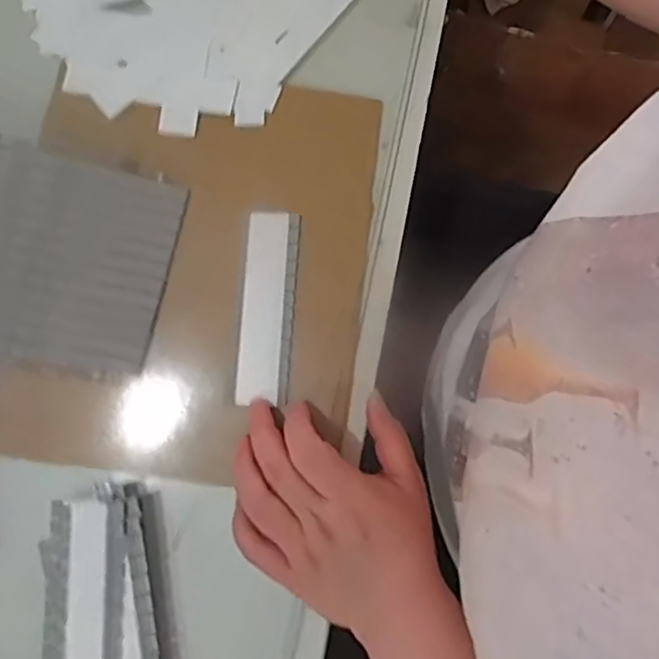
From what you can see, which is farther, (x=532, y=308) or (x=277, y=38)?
(x=277, y=38)

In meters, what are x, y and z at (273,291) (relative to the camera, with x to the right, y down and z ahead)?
(-0.036, -0.030, 0.418)

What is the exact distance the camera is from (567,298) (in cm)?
29.4

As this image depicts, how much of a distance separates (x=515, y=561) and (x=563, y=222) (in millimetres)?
161

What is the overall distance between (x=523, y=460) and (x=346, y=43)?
31.3 cm

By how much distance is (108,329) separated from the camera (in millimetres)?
410

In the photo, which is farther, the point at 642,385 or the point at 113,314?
the point at 113,314

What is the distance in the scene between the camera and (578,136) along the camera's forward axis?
84.4cm

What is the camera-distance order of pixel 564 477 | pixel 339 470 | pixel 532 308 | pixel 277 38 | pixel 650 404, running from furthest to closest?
1. pixel 277 38
2. pixel 339 470
3. pixel 532 308
4. pixel 564 477
5. pixel 650 404

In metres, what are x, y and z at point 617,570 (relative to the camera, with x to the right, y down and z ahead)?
(0.111, 0.088, 0.253)

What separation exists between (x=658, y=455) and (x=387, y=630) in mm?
210

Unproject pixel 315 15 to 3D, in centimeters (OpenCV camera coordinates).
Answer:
(-1.0, -24.0, 43.2)

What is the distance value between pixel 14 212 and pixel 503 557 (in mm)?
339

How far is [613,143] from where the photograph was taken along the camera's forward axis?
293 mm

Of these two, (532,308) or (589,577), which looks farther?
(532,308)

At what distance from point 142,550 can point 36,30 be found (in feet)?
1.201

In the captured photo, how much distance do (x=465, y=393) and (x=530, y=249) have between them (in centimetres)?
12.7

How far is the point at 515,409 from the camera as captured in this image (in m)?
0.317

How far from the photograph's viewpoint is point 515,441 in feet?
1.021

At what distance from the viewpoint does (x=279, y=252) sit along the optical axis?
41.8 cm

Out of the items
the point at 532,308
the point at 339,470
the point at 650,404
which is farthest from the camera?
the point at 339,470

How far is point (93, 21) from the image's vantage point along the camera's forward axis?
43.6cm

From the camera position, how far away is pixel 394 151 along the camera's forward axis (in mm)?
430
